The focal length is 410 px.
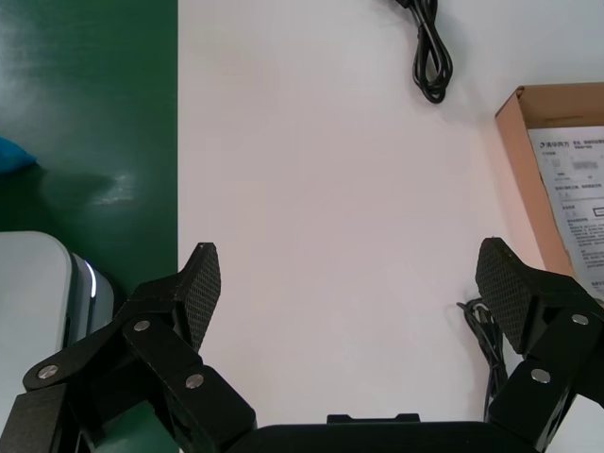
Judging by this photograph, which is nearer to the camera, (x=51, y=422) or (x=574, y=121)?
(x=51, y=422)

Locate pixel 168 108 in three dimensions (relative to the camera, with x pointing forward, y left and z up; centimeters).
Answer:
(113.6, 36.1, 32.1)

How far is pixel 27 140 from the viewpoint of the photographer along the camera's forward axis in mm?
1076

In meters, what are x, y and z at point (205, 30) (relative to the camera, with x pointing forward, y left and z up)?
(0.484, 0.112, 0.227)

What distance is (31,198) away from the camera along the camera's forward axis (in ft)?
3.322

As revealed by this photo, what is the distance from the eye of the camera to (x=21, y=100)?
3.669 ft

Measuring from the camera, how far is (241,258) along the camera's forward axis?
0.382 meters

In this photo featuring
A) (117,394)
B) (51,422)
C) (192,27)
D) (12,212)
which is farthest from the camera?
(12,212)

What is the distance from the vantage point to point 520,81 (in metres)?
0.500

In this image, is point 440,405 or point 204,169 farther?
point 204,169

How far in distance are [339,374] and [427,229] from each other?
0.544 feet

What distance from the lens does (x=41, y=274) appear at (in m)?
0.670

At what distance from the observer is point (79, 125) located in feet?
3.612

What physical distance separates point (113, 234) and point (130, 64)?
51.9cm

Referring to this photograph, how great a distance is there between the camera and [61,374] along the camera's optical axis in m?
0.088

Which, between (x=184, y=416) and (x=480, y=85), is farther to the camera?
(x=480, y=85)

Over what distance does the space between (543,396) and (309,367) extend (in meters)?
0.295

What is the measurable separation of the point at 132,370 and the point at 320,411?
27.3cm

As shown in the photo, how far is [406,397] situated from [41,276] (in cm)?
60.0

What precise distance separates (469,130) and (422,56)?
4.21 inches

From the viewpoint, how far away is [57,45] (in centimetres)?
119.1

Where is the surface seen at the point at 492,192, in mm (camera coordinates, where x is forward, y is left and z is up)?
(433, -205, 36)

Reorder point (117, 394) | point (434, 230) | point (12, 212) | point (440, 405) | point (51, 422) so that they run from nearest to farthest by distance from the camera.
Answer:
point (51, 422) < point (117, 394) < point (440, 405) < point (434, 230) < point (12, 212)
